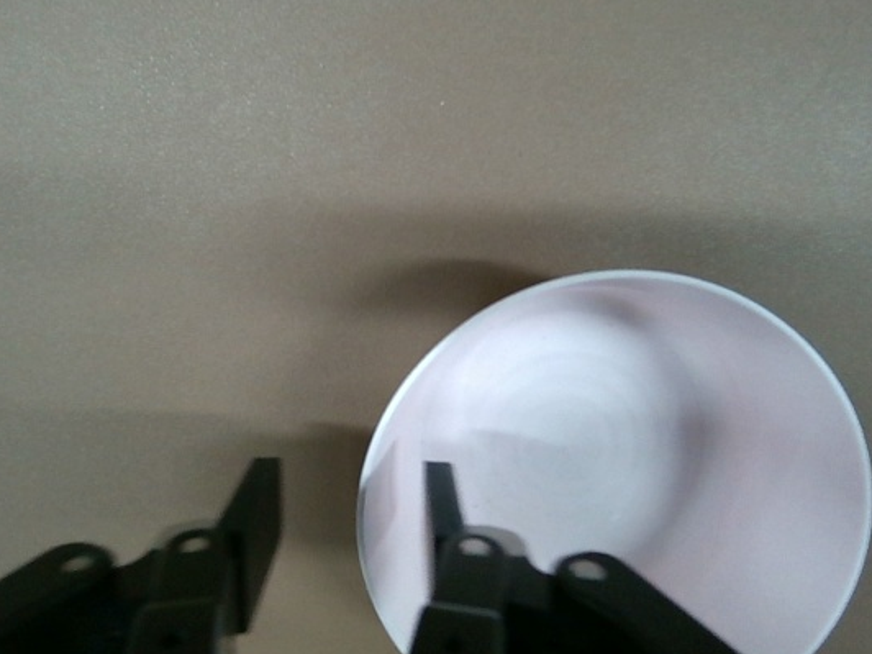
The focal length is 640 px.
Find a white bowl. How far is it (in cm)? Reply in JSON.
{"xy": [638, 415], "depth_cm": 18.7}
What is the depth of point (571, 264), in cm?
18.2
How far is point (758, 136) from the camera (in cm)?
17.7
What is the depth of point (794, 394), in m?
0.159
